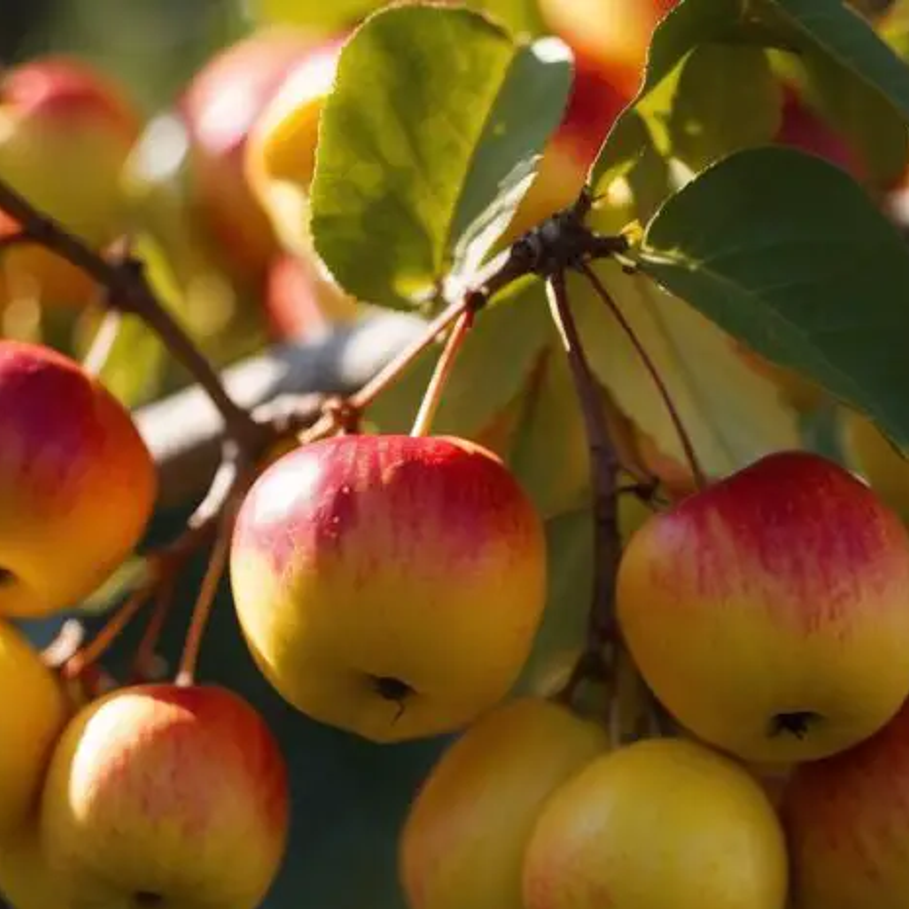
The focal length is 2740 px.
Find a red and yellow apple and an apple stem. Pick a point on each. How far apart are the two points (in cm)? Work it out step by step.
Red and yellow apple: at (389, 580), depth ≈ 28.9 cm
Apple stem: at (599, 490), depth ≈ 31.5 cm
Offset across the image ≈ 2.6 cm
Depth offset = 31.5 - 28.9 = 2.6 cm
Straight-line distance = √(offset across the image² + depth offset²) = √(2.6² + 2.6²) = 3.7 cm
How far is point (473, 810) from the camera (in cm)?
31.3
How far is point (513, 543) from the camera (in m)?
0.294
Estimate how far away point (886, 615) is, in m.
0.295
